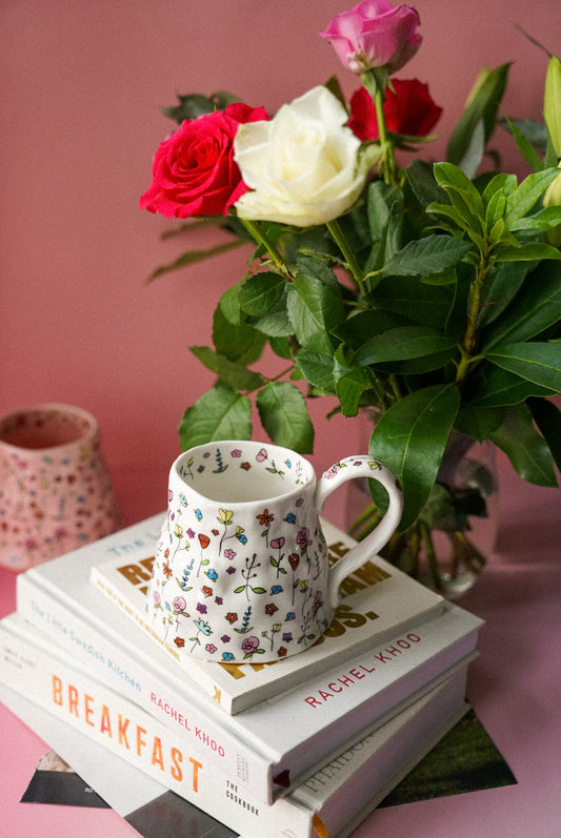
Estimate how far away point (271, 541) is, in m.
0.57
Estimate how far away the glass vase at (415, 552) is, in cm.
77.9
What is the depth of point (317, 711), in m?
0.59
